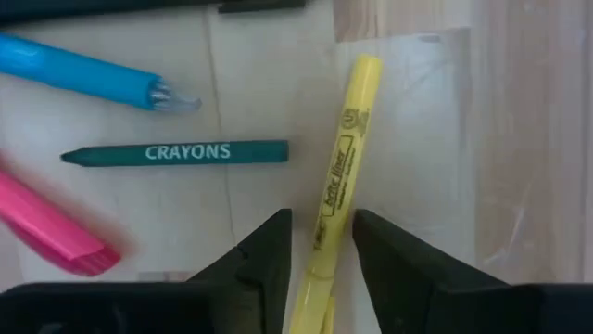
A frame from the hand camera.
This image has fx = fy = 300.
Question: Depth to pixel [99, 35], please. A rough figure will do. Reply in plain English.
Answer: Estimated at 11 centimetres.

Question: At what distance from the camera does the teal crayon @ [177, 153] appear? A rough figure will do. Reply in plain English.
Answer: That's 11 centimetres.

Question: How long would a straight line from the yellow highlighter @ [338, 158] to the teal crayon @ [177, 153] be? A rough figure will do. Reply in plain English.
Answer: My estimate is 6 centimetres.

